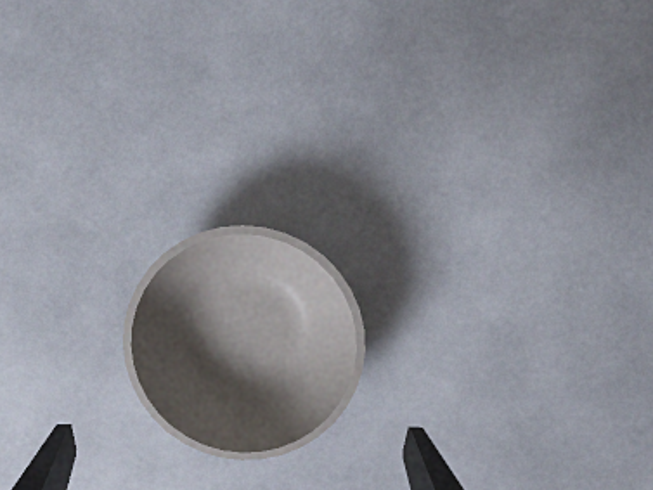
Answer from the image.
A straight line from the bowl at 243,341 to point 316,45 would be 11.4 cm long.
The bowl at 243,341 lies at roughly 22.6 cm from the camera.
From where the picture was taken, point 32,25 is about 21.3 cm away.
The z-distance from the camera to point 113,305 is 22.5 cm.
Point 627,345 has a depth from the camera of 24.1 cm.
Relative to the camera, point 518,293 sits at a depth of 23.6 cm.
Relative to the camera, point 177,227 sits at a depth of 22.4 cm.
